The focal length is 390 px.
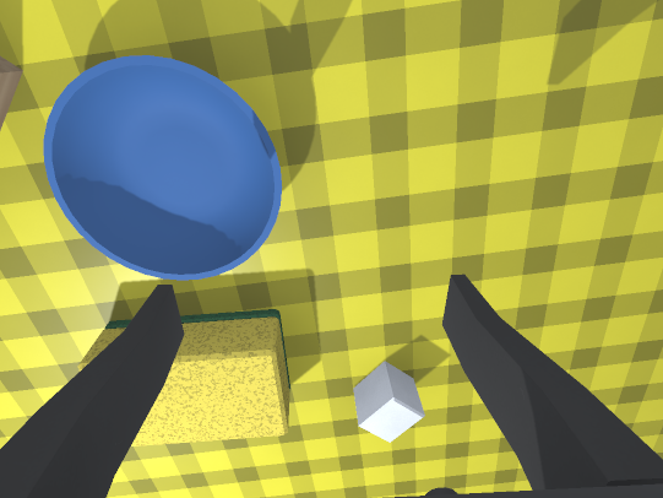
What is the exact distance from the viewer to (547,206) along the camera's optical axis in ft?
0.636

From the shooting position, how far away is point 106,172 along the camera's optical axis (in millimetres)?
165

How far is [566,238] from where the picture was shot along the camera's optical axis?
203 mm

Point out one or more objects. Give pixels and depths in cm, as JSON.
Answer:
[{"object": "block", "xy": [387, 402], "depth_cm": 21.3}, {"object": "sponge", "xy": [217, 379], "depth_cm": 18.9}, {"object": "bowl", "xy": [162, 167], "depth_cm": 16.9}]

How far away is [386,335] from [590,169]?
132mm

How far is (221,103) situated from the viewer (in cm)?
15.0

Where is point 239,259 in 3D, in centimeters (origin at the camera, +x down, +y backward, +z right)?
(0.5, -17.0, -4.1)

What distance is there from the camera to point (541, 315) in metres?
0.227

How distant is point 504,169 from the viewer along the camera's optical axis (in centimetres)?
18.4

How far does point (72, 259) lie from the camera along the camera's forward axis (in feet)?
0.631

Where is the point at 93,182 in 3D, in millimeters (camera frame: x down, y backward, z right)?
(-28, -162, -101)

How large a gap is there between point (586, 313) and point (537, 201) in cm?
8.4

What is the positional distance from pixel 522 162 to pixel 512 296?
0.077 m

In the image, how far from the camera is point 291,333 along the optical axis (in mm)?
222

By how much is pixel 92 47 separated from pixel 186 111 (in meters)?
0.042
